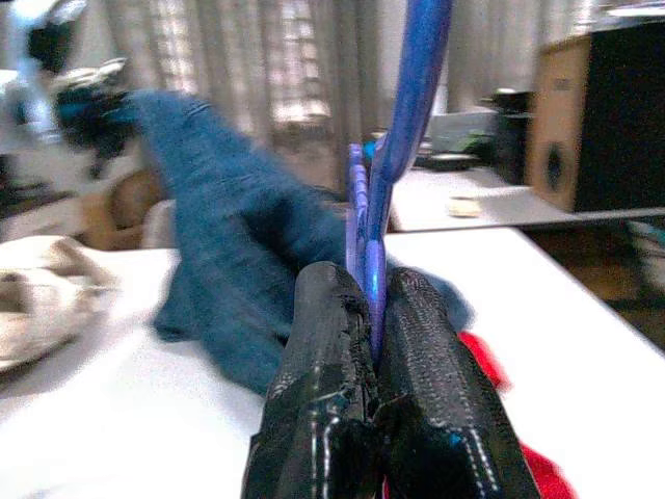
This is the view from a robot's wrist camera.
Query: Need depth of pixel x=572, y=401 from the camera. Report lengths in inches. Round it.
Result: 15
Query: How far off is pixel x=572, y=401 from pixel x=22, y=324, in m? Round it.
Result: 0.61
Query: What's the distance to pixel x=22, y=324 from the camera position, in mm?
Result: 505
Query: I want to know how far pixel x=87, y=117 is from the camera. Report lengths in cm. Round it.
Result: 39
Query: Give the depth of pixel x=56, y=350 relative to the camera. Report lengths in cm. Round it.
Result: 53
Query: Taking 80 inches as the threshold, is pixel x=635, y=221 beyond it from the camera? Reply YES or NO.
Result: NO
